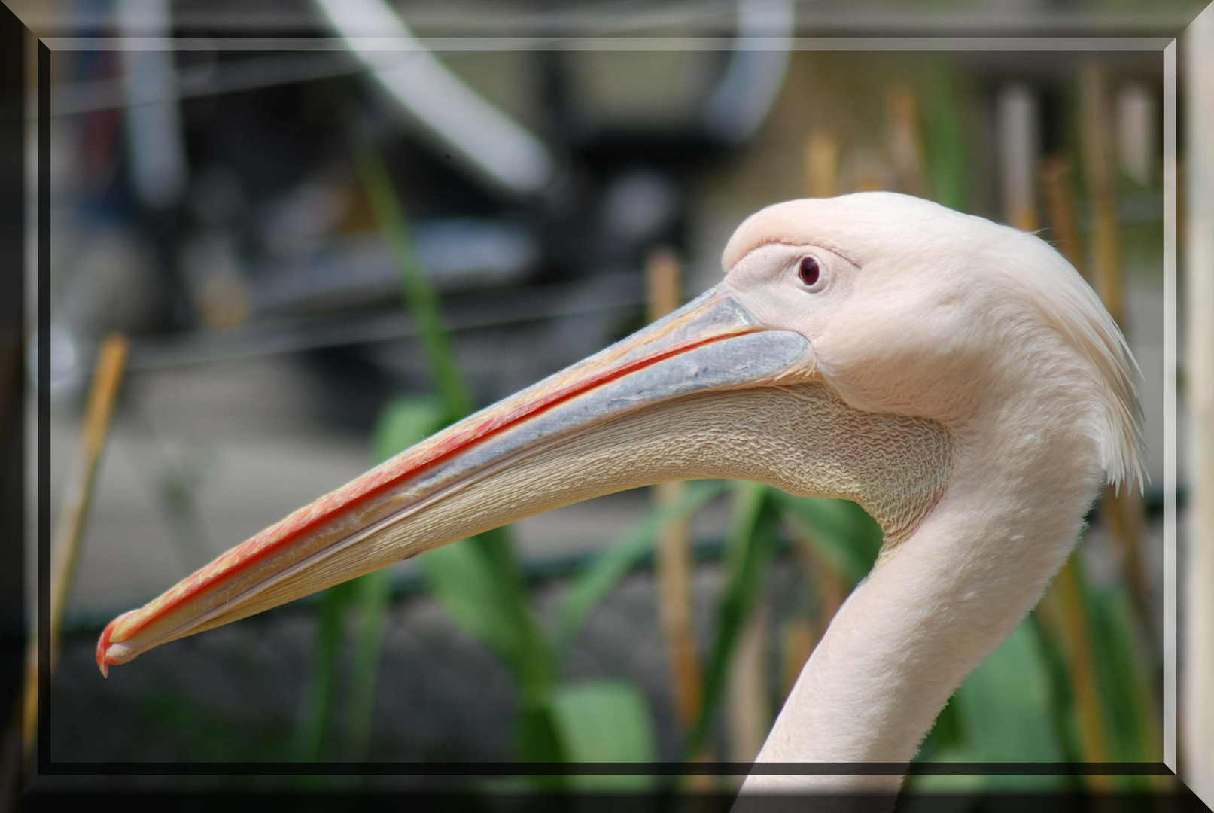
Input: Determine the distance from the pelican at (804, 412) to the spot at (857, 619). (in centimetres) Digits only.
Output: 9.8
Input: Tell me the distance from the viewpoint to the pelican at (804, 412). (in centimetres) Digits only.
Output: 60.5
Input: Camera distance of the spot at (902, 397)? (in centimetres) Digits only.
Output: 57.6
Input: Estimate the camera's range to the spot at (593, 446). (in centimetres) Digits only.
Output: 60.2
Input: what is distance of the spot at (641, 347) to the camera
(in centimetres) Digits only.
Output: 62.0
